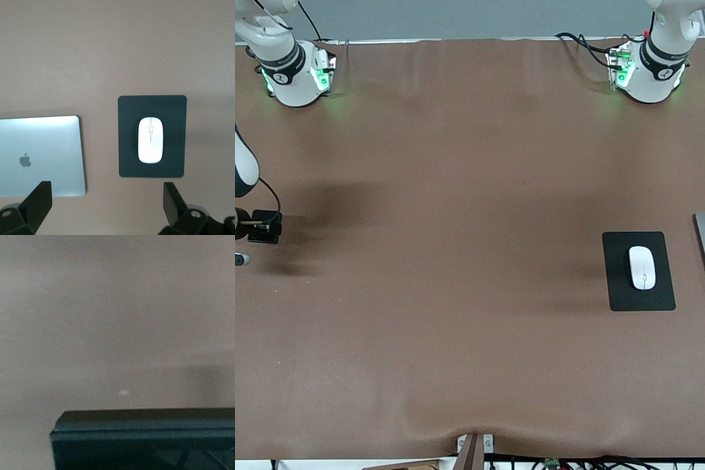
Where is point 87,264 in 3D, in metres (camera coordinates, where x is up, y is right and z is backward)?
(0.035, -0.011, -0.177)

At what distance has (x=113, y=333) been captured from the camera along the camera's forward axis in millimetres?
187

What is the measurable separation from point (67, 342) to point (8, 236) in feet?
0.16

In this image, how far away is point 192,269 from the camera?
0.553ft

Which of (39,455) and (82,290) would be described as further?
(39,455)

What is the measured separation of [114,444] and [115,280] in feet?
0.22

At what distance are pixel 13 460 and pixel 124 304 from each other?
0.320 ft

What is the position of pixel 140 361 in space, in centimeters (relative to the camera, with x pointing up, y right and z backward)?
(-0.4, 1.0, -19.0)

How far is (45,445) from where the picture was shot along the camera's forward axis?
21.8 centimetres

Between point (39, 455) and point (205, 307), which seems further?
point (39, 455)

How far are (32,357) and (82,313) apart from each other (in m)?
0.03

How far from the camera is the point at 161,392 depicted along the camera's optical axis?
0.19 metres

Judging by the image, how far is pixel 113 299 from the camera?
0.593 ft

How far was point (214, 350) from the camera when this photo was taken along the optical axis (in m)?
0.18

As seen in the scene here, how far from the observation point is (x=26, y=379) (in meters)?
0.20

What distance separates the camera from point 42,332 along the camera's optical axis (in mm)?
193

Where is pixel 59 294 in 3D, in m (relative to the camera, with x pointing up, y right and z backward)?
(0.023, -0.022, -0.184)

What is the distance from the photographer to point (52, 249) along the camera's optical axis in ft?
0.58

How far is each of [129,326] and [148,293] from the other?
0.02 metres
